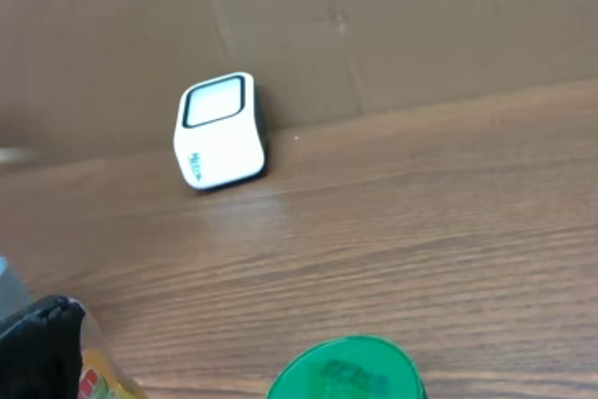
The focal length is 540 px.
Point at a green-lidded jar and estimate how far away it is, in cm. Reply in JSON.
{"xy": [350, 386], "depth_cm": 20.9}
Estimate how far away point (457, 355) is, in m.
0.31
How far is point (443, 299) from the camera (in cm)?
35.1
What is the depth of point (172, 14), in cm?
65.4
